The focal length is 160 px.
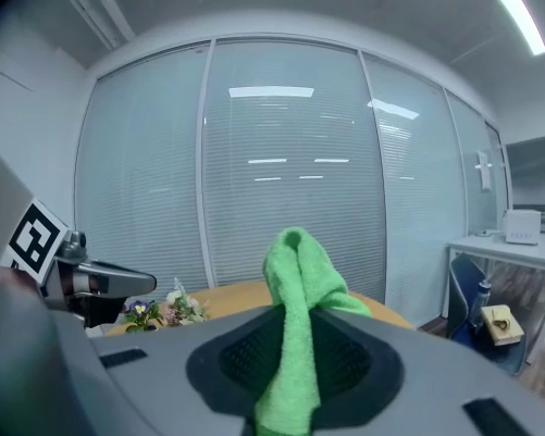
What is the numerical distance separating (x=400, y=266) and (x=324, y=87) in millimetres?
1324

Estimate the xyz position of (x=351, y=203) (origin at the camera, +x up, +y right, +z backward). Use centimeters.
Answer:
(8.7, 45.9, -87.8)

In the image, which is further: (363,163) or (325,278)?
(363,163)

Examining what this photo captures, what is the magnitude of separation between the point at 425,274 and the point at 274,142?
1.473 m

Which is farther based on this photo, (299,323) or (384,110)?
(384,110)

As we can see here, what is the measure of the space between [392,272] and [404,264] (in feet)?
0.400

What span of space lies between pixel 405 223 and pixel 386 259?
0.288m

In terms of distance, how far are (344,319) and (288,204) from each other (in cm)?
80.7

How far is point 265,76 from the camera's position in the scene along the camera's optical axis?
0.849 metres

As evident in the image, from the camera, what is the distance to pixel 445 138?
90.9cm

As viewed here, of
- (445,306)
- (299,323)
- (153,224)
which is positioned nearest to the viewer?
(299,323)

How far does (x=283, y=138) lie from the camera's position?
861 millimetres

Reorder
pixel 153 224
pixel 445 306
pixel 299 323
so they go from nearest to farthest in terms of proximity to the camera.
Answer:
pixel 299 323
pixel 153 224
pixel 445 306

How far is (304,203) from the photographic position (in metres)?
0.871

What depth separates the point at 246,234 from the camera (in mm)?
864

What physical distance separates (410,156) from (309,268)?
1.331 metres

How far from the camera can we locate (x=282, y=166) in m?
0.864

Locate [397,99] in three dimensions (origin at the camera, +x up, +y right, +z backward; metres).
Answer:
(0.949, 0.918, -0.887)

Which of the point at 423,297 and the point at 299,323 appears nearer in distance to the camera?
the point at 299,323

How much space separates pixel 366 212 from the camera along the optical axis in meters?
0.881

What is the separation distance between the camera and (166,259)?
838 mm

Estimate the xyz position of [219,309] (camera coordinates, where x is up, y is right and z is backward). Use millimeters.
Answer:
(-350, -217, -586)

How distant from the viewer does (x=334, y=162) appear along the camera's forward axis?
873 mm
